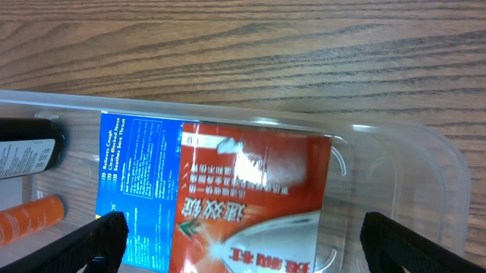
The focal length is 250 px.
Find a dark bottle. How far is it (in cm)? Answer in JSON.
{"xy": [31, 136], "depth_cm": 20.3}
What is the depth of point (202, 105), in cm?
20.0
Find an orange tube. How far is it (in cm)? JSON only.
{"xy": [29, 217], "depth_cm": 20.9}
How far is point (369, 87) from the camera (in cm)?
16.9
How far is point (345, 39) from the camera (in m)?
0.171
